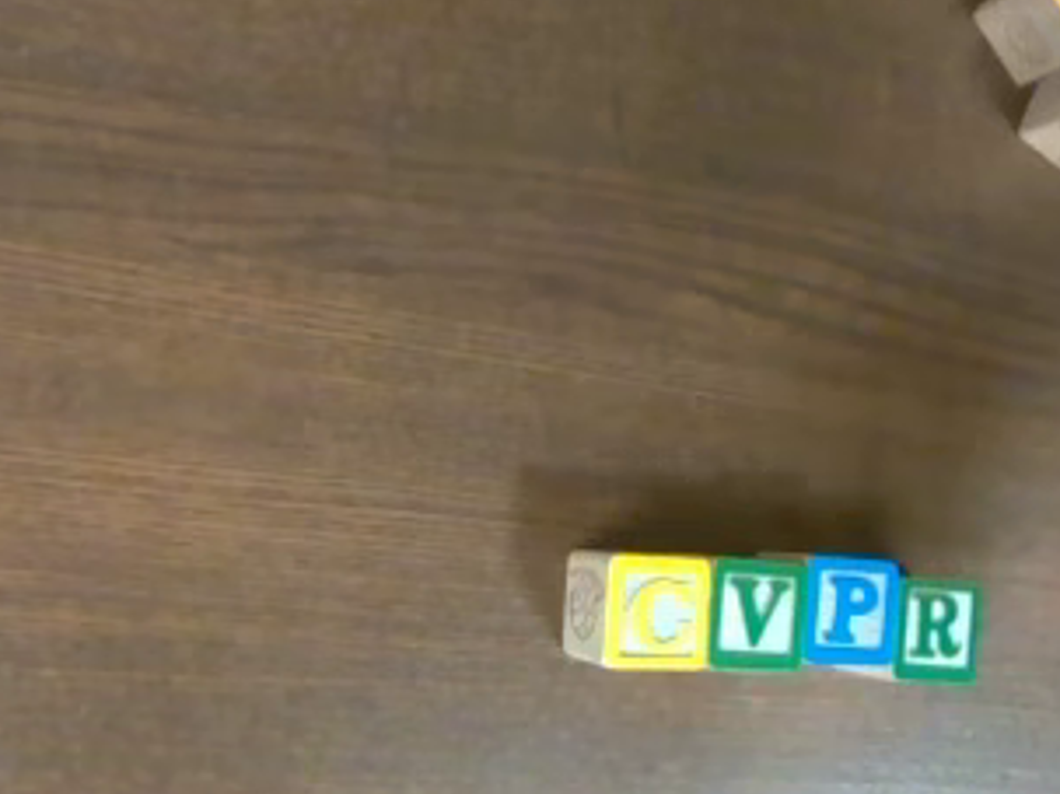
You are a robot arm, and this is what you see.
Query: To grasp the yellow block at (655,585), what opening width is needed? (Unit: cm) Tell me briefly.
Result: The physical width of the yellow block at (655,585) comes out to 2.7 centimetres.
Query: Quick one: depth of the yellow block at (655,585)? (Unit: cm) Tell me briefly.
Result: Along the camera's viewing axis, the yellow block at (655,585) is 30.2 centimetres out.
